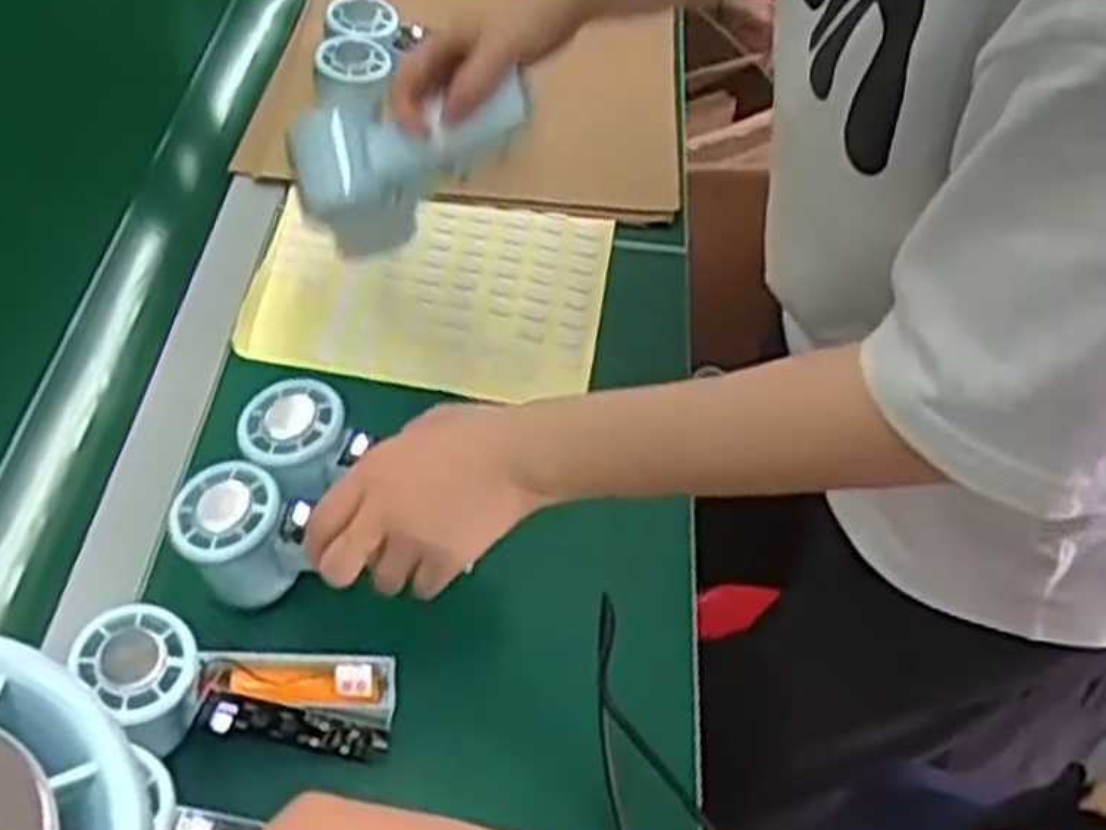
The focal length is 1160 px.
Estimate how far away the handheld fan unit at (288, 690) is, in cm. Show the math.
Edge pixels: (68, 659), (390, 730)
True size ≈ 15.9 cm
Size in the image = √((390 - 68)² + (730 - 659)²) = 330 px
Distance = focal length × true size / size in the image = 1160 × 15.9 / 330 = 55.9 cm
